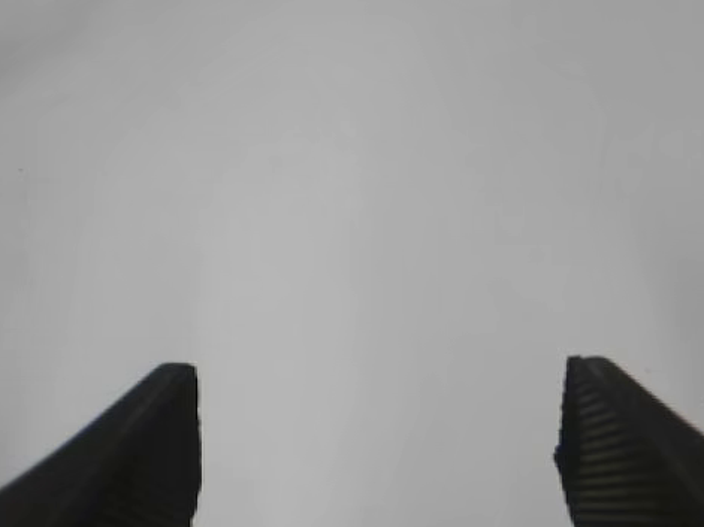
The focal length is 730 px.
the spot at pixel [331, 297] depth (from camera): 417 millimeters
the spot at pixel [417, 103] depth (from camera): 514 millimeters
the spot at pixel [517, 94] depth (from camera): 520 millimeters
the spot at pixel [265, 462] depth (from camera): 361 millimeters
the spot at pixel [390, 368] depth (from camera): 391 millimeters
